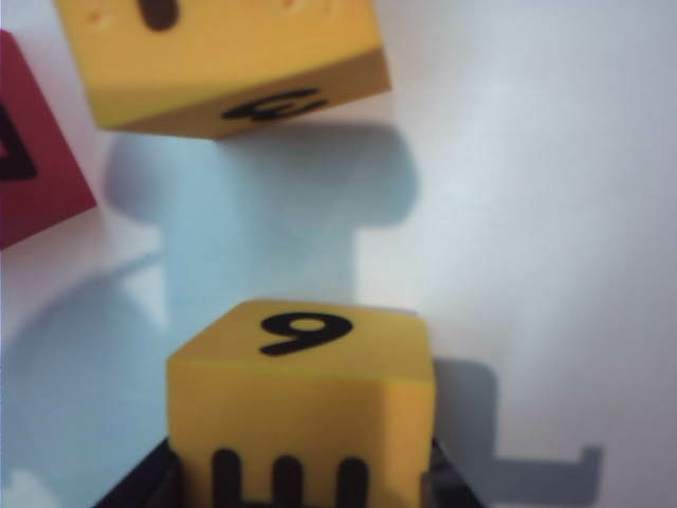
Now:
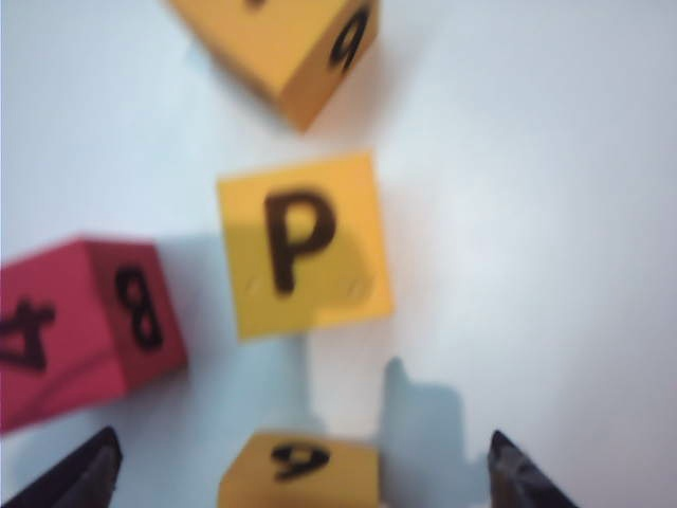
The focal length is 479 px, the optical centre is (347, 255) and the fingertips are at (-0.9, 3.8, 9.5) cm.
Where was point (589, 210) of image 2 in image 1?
out of view
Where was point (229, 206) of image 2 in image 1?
out of view
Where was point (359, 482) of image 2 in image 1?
[400, 354]
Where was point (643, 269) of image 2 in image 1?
out of view
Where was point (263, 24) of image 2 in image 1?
out of view
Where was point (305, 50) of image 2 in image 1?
out of view
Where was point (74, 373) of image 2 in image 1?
out of view
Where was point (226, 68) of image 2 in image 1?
out of view
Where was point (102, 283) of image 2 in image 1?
out of view
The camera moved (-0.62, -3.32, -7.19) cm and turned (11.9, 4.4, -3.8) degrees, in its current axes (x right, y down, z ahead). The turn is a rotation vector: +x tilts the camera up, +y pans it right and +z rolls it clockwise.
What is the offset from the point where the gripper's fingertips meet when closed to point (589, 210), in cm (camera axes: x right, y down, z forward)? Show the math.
In image 1: out of view, so can't triangulate
Depth ≈ 19.2 cm
Right of the camera = (x - centre x) · depth / focal length = (589 - 347) · 19.2 / 479 = 9.7 cm
Down from the camera = (y - centre y) · depth / focal length = (210 - 255) · 19.2 / 479 = -1.8 cm
From the fingertips = (right, down, depth) - fingertips = (9.7, -1.8, 19.2) - (-0.9, 3.8, 9.5) = (10.6, -5.6, 9.7) cm
Would closing now pinch that exact spot? no
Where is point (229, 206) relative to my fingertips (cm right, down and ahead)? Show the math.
In image 1: out of view, so can't triangulate
Depth ≈ 15.0 cm
Right of the camera = (x - centre x) · depth / focal length = (229 - 347) · 15.0 / 479 = -3.7 cm
Down from the camera = (y - centre y) · depth / focal length = (206 - 255) · 15.0 / 479 = -1.5 cm
From the fingertips = (right, down, depth) - fingertips = (-3.7, -1.5, 15.0) - (-0.9, 3.8, 9.5) = (-2.8, -5.3, 5.5) cm
Would closing now pinch that exact spot? no
